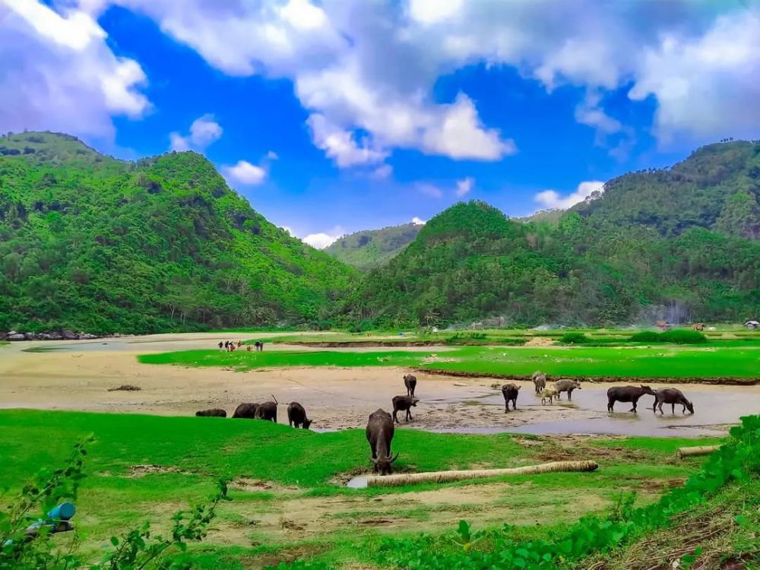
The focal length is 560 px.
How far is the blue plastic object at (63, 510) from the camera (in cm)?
761.7
